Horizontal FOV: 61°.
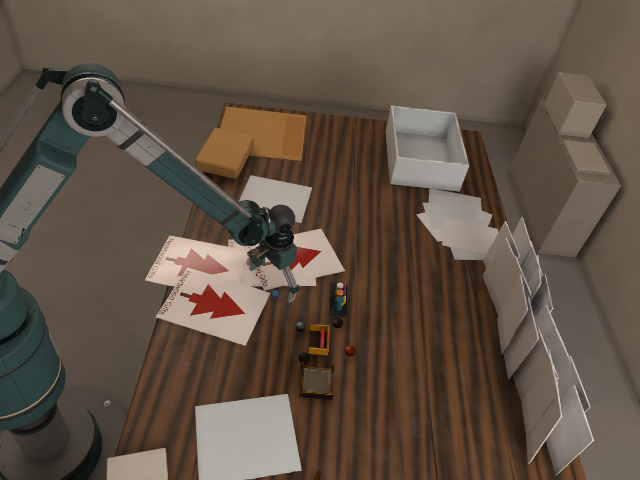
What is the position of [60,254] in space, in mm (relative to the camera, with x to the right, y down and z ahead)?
(-1340, 75, 2799)

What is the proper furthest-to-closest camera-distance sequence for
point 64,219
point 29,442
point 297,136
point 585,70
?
point 585,70
point 64,219
point 297,136
point 29,442

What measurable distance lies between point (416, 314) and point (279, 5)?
2.62m

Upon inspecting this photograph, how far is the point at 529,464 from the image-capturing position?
148.1 cm

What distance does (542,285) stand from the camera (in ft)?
5.58

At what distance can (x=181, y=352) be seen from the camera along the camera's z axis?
1612 millimetres

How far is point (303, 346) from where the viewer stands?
167.2 cm

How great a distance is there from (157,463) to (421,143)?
1.77 metres

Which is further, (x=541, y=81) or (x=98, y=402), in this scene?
(x=541, y=81)

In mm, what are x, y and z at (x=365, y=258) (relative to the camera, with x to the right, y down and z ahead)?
(165, 67, 1966)

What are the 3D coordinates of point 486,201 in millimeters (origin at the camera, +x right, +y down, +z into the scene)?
(698, -162, 2274)

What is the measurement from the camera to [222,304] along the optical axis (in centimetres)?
174.4

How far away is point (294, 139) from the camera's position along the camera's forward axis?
2.43m

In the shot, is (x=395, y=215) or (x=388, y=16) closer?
(x=395, y=215)

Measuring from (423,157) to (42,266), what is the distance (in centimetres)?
195.3

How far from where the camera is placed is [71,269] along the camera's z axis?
8.982ft

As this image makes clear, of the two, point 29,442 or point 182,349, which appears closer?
point 182,349

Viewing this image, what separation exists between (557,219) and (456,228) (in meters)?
1.16

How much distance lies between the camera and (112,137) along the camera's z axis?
3.872ft

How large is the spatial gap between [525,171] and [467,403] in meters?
2.27

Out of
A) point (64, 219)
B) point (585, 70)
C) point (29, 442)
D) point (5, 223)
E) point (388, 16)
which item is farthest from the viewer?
point (388, 16)

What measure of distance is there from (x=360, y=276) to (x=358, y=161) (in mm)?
671

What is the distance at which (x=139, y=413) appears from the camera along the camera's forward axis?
57.72 inches
